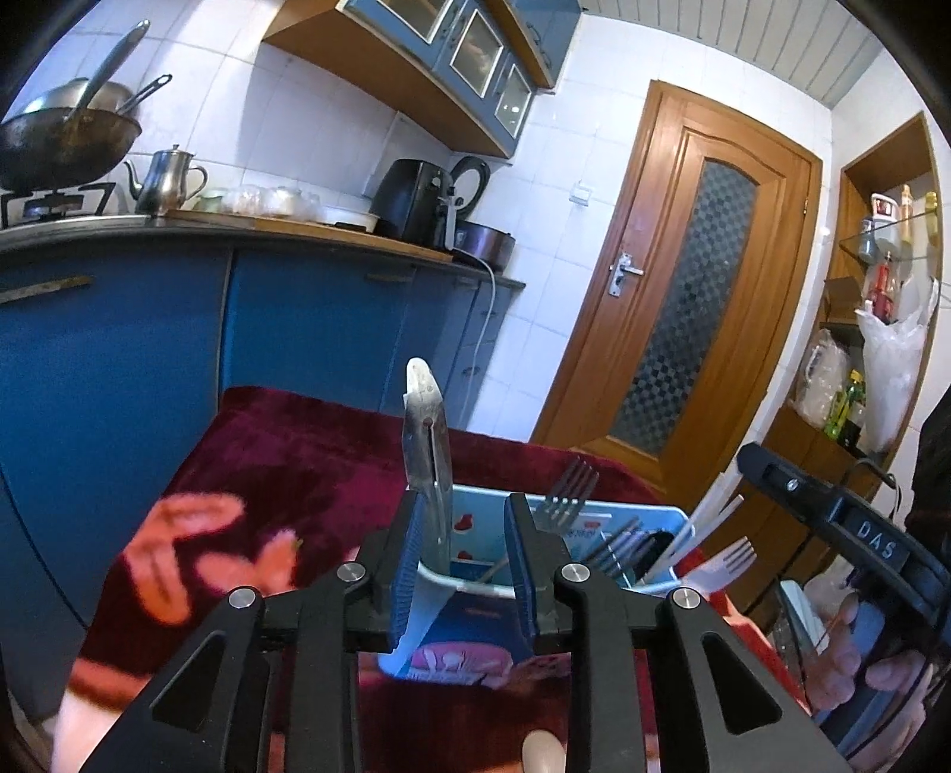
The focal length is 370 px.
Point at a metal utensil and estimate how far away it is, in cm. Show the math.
Location: (427, 460)
Edge pixels: (405, 468), (451, 464)
Size in the image = √((451 − 405)² + (468 − 464)²) = 46 px
Real size ≈ 2.0 cm
Distance from the camera = focal length × real size / size in the image = 370 × 2.0 / 46 = 16.1 cm
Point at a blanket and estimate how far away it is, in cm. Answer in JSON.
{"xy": [279, 495], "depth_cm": 27.3}
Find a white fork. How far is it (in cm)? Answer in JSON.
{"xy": [734, 559], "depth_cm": 18.2}
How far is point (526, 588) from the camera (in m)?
0.075
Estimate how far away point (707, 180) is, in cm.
102.8
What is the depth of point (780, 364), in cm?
108.5
